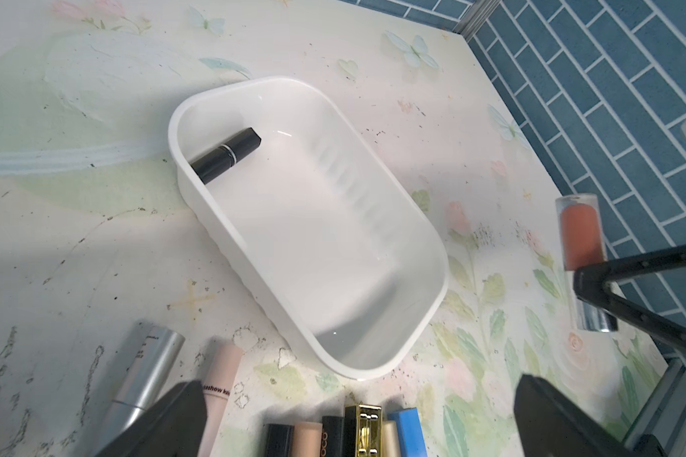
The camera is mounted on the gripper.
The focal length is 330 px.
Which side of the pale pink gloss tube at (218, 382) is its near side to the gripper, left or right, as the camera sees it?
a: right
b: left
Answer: a: right
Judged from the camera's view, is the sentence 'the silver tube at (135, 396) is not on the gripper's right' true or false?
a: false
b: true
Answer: b: true
